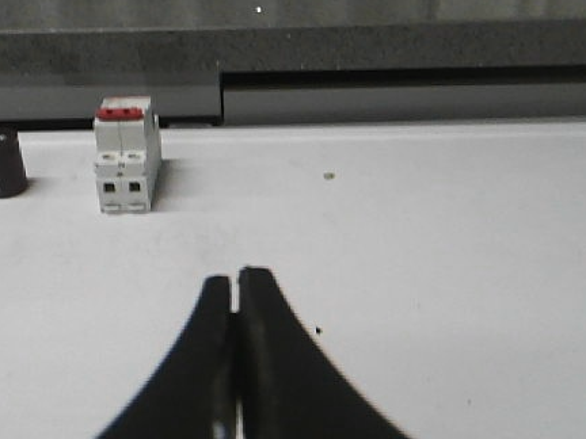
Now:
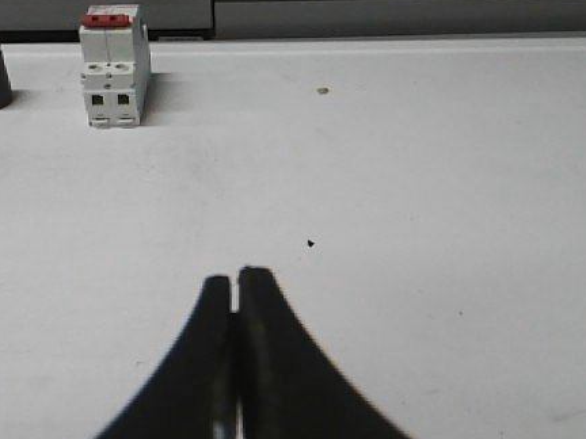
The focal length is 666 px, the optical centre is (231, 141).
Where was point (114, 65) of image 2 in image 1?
[126, 155]
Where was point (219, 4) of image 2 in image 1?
[227, 93]
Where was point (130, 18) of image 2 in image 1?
[143, 111]
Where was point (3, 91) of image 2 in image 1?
[18, 179]
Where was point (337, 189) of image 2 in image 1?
[344, 275]
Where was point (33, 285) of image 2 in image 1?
[42, 375]
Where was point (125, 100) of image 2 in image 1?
[136, 188]
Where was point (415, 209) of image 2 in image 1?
[423, 296]
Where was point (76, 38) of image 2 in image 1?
[90, 127]
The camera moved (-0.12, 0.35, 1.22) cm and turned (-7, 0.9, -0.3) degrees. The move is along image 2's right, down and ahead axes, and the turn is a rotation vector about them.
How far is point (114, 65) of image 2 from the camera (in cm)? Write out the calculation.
Match in image 1: (126, 155)
Lens distortion: small
Without the rotation = (126, 155) rotated by (7, -0.9, 0.3) degrees = (115, 73)
Disparity in y = 73 - 65 = 8 px, too small to triangulate
Depth ≈ 44.1 cm
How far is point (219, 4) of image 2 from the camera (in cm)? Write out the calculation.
Match in image 1: (227, 93)
Lens distortion: small
Without the rotation = (227, 93) rotated by (7, -0.9, 0.3) degrees = (217, 10)
Disparity in y = 10 - 4 = 6 px, too small to triangulate
Depth ≈ 55.7 cm
